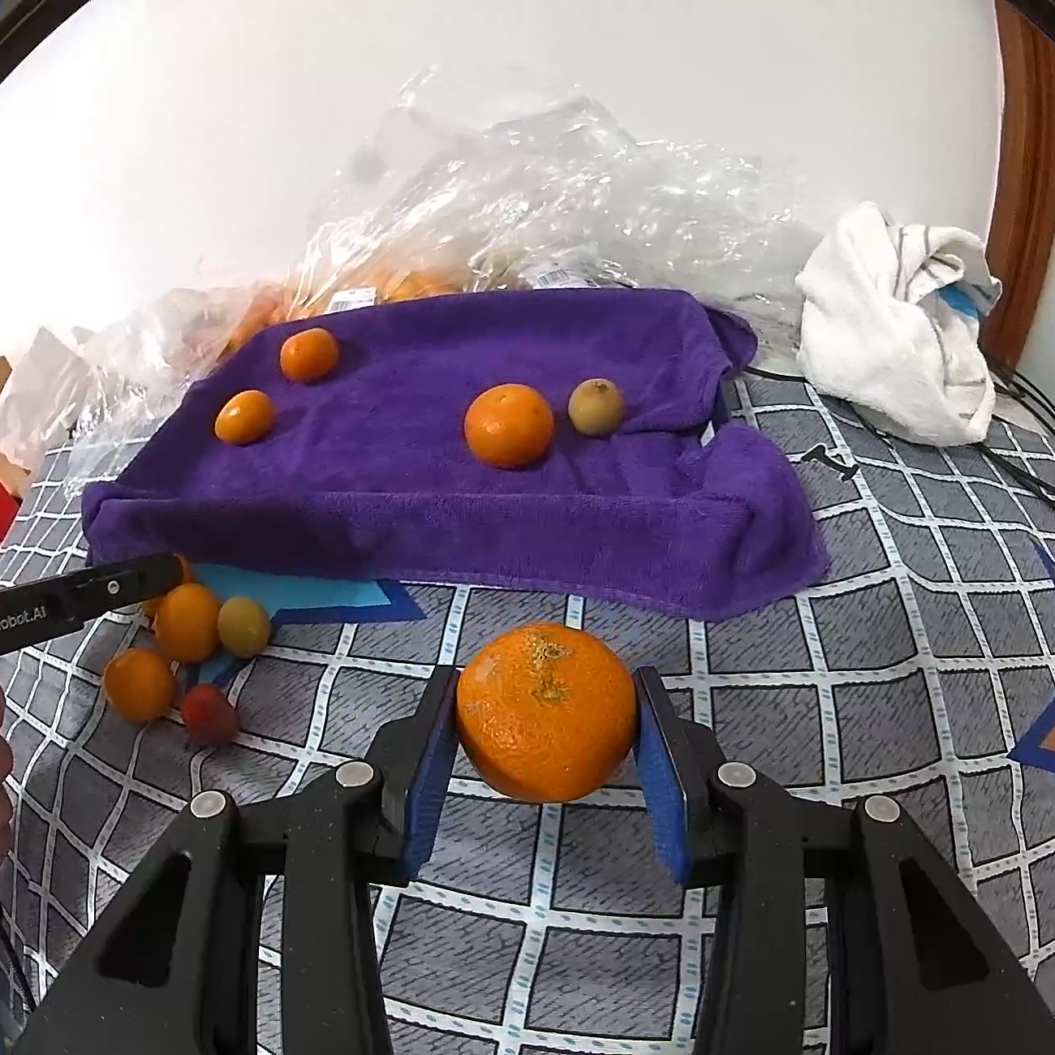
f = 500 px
**Question:** Of the statements the pale yellow fruit at (596, 408) is nearer or the large orange at (546, 716) is nearer, regarding closeness to the lens, which one is an error?
**Answer:** the pale yellow fruit is nearer

**Question:** Would an on-camera flash light the large orange at (546, 716) less strongly than the pale yellow fruit at (596, 408)?
**Answer:** no

